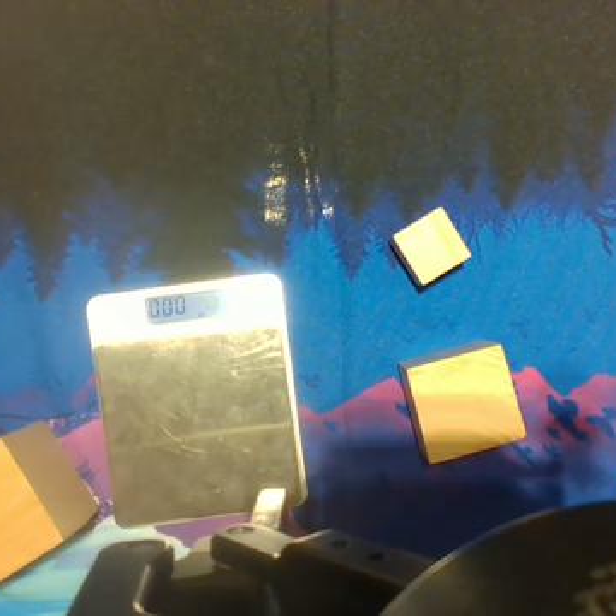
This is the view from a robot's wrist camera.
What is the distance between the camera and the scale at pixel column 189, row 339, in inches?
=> Somewhere near 16in.
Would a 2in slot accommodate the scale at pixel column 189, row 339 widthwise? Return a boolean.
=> false
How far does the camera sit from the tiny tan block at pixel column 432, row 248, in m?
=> 0.40m from the camera.
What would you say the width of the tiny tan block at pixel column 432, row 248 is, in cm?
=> 3cm or so.
